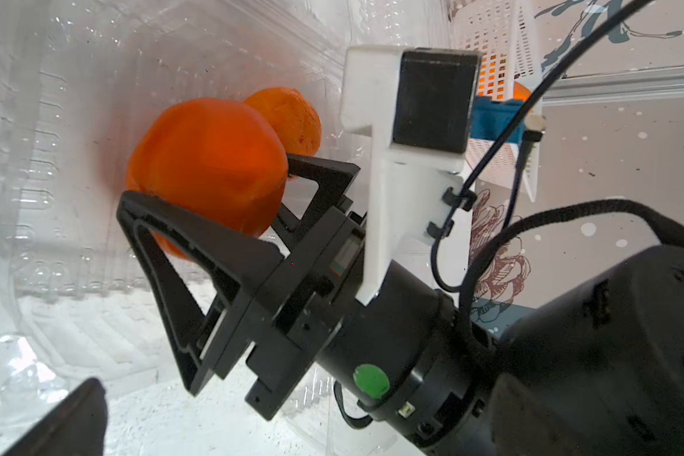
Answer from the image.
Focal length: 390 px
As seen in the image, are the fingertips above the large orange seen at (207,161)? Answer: No.
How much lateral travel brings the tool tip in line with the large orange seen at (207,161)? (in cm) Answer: The left/right gap between the gripper fingers and the large orange seen at (207,161) measures 4cm left.
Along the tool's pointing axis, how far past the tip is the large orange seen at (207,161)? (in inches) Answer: To be level with the large orange seen at (207,161), the gripper must still advance 3in.
